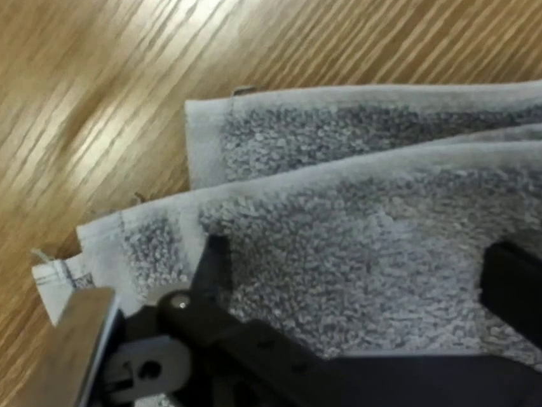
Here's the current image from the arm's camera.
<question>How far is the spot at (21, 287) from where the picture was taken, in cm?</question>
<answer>18.0 centimetres or so.</answer>
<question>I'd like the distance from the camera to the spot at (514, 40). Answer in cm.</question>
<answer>I'd say 14.5 centimetres.</answer>
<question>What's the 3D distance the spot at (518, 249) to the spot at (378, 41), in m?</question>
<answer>About 0.079 metres, straight-line.</answer>
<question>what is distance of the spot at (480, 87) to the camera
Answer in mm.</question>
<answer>I'd estimate 144 millimetres.</answer>
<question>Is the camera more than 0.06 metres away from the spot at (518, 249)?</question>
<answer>Yes.</answer>
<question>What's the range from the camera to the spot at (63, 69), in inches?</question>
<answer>Maybe 6.3 inches.</answer>
